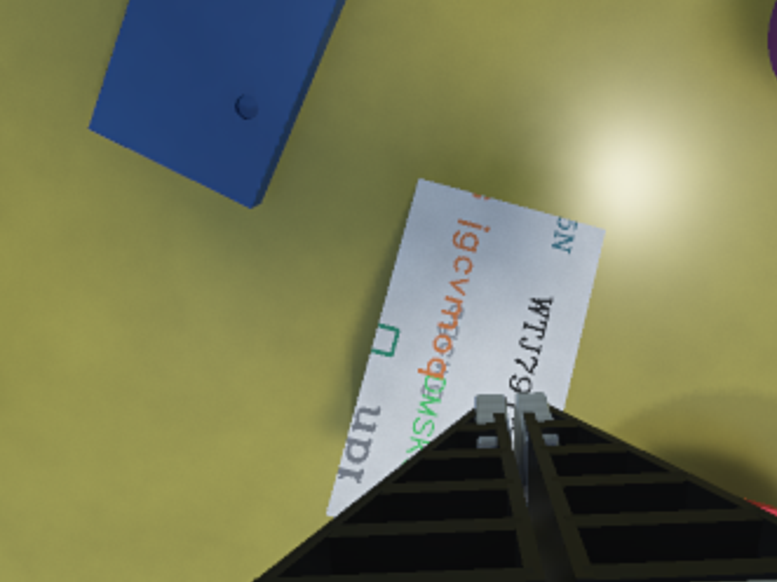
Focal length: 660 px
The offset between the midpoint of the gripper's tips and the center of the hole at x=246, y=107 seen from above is 10 cm.
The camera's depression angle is 71 deg.
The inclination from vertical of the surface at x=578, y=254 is 65 deg.
